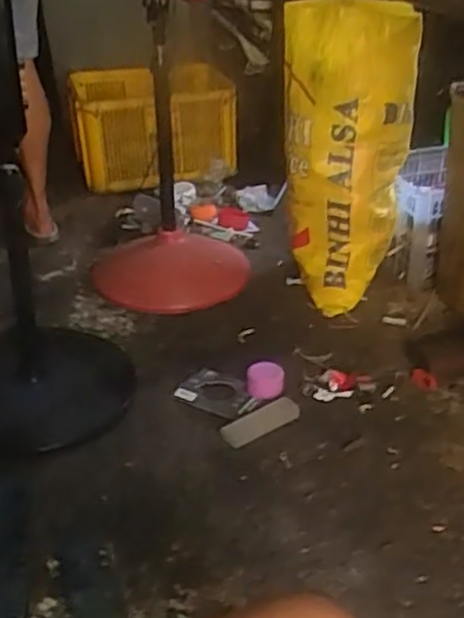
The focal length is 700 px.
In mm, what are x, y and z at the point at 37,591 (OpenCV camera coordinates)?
(-278, 403, 1004)

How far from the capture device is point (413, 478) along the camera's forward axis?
1.188 m

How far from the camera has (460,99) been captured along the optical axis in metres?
1.454

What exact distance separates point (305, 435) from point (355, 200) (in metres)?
0.552

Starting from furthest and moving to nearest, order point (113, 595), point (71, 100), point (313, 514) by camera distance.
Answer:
1. point (71, 100)
2. point (313, 514)
3. point (113, 595)

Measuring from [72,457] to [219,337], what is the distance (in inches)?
18.09

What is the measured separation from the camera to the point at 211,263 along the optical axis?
1758 millimetres

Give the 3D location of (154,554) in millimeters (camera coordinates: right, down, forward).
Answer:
(-119, 376, 1070)

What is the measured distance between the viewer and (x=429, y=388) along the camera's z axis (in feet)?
4.520

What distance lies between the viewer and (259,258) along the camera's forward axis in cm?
191.4

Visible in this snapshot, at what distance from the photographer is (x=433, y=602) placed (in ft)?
3.265

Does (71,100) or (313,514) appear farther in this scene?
(71,100)

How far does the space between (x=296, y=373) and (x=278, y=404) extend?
0.130 meters

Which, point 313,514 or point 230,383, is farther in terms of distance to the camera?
point 230,383

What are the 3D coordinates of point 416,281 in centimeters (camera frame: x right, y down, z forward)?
(46.1, -6.8, 173.3)

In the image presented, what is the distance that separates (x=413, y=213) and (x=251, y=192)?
564mm

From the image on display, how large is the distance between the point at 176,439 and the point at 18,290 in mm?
434

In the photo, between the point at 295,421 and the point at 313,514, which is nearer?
the point at 313,514

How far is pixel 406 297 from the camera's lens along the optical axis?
5.629 ft

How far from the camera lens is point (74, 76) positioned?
2429 mm

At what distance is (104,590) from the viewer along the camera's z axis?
1.006 metres

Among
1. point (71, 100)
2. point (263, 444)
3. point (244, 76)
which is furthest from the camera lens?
point (244, 76)

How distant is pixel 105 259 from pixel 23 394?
1.907 ft
